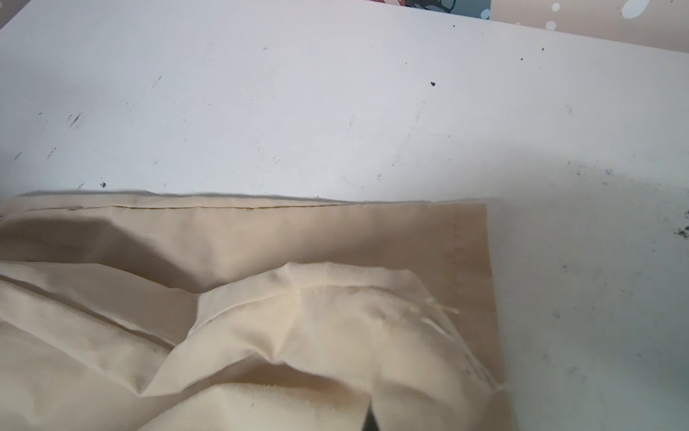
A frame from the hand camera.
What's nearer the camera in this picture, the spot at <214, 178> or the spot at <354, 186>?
spot at <354, 186>
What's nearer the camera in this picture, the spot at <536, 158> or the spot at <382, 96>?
spot at <536, 158>
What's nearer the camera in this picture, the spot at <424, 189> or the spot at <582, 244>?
spot at <582, 244>
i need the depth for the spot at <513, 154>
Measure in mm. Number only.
242
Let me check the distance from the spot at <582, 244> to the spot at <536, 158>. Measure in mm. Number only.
64
